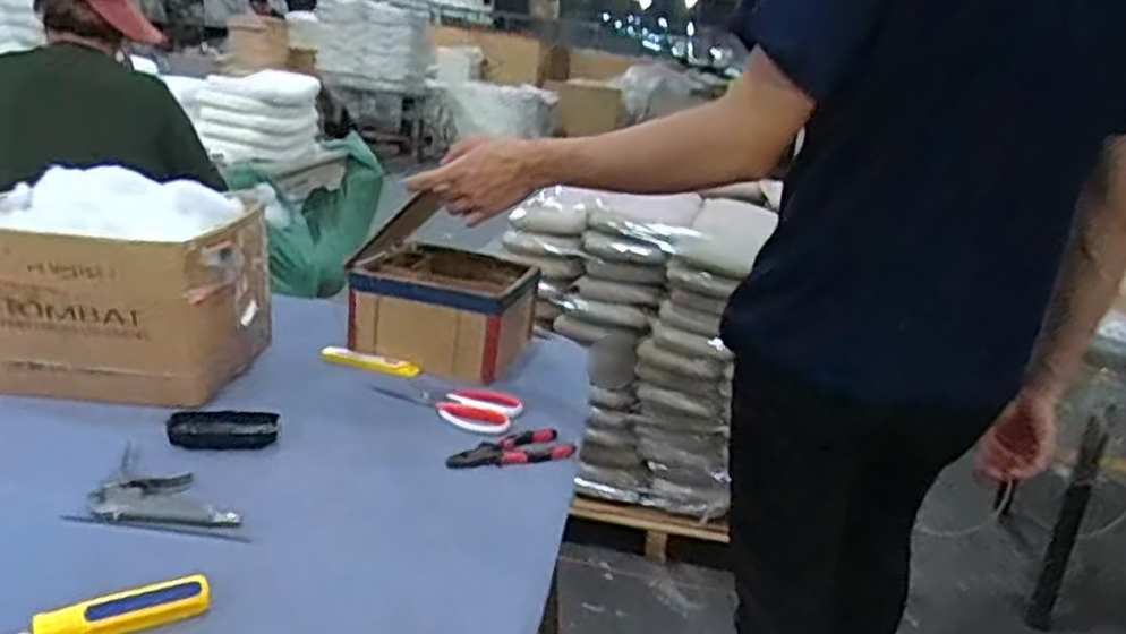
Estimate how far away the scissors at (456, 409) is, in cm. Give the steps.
Opposite edges: (371, 388), (523, 410)
Actual span across the view ≈ 18.7 cm
Span in the image = √((523 − 371)² + (410 − 388)²) = 154 px
Focal length ≈ 840 px
Depth = focal length × actual span / span in the image = 840 × 18.7 / 154 = 102.0 cm
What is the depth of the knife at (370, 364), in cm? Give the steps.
Opposite edges: (320, 351), (421, 373)
Actual span across the view ≈ 14.0 cm
Span in the image = √((421 − 320)² + (373 − 351)²) = 103 px
Depth = focal length × actual span / span in the image = 840 × 14.0 / 103 = 114.2 cm
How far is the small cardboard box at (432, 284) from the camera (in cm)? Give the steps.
Opposite edges: (356, 254), (516, 361)
Actual span across the view ≈ 28.5 cm
Span in the image = √((516 − 356)² + (361 − 254)²) = 192 px
Depth = focal length × actual span / span in the image = 840 × 28.5 / 192 = 124.7 cm
